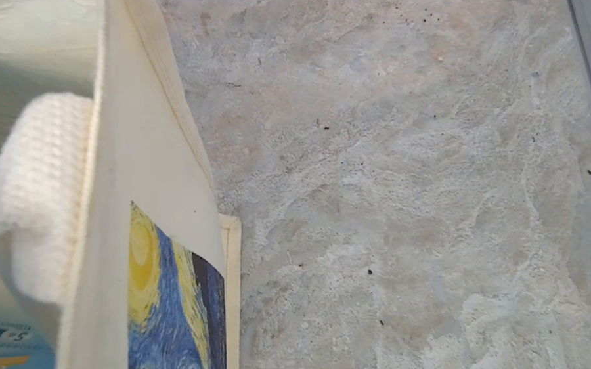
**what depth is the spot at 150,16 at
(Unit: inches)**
about 5.4in

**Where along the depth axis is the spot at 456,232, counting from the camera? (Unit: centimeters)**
about 39.1cm

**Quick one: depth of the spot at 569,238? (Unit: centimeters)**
about 39.4cm

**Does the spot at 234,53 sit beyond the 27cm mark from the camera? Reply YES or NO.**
YES

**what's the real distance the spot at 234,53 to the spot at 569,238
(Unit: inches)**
about 13.6in

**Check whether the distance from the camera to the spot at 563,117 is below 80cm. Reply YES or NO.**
YES

